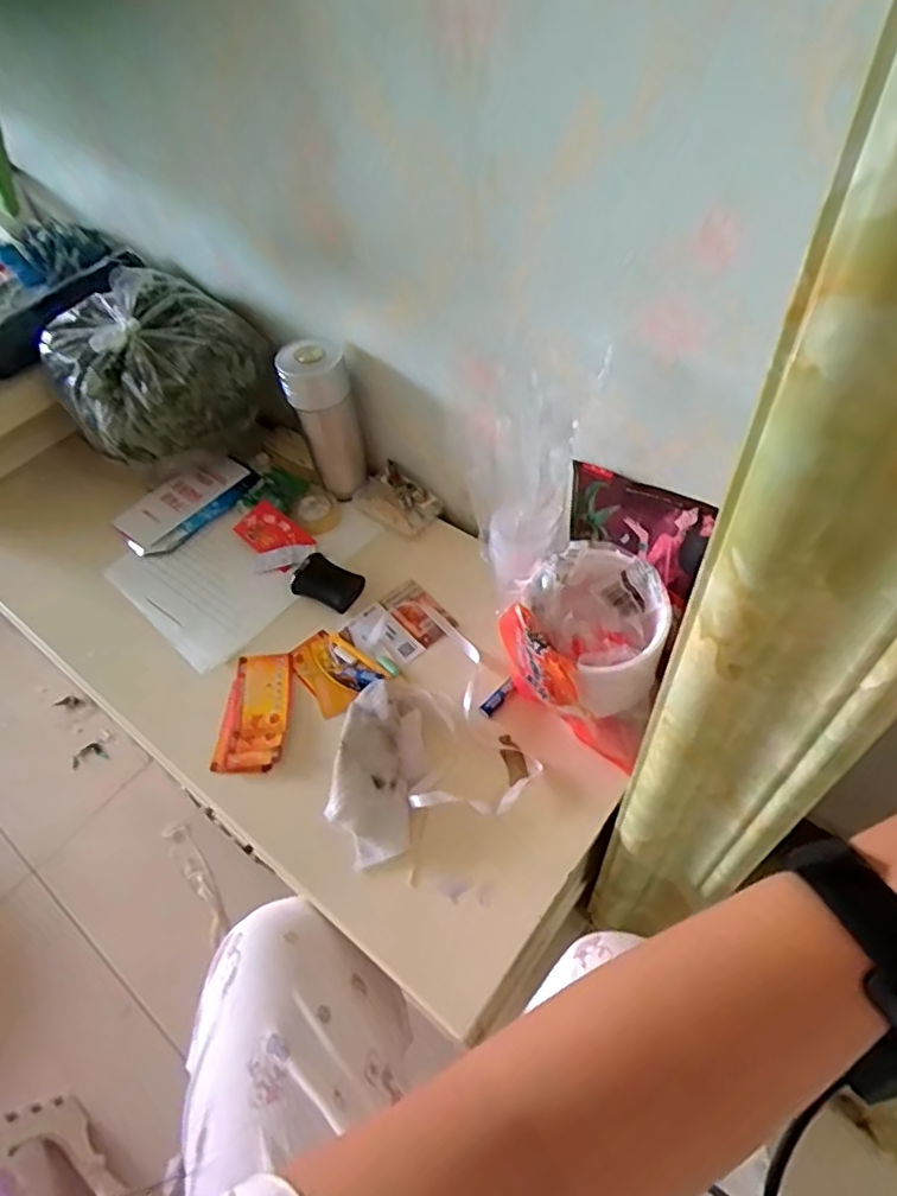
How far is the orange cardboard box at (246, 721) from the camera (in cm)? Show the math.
Edge pixels: (273, 654), (242, 773)
True span ~ 12.1 cm
Apparent span = sqrt((273 - 242)**2 + (773 - 654)**2) = 123 px
Focal length ~ 680 px
Depth = focal length * true span / apparent span = 680 * 12.1 / 123 = 66.9 cm
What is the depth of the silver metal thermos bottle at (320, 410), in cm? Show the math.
Edge pixels: (298, 340), (351, 499)
True span ~ 19.1 cm
Apparent span = sqrt((351 - 298)**2 + (499 - 340)**2) = 168 px
Depth = focal length * true span / apparent span = 680 * 19.1 / 168 = 77.3 cm
